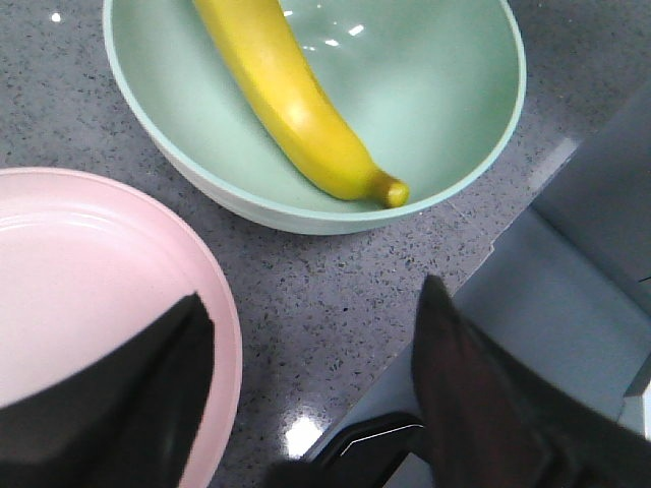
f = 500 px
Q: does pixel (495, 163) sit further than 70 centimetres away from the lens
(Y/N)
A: N
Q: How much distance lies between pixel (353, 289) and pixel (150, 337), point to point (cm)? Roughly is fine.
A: My estimate is 20 centimetres.
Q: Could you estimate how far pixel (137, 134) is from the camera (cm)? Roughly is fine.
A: I'd estimate 29 centimetres.
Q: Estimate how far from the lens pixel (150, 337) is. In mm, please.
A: That's 94 millimetres.
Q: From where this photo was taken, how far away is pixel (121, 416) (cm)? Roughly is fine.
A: 8 centimetres or so.
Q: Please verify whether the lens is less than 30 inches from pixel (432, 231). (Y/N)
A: Y
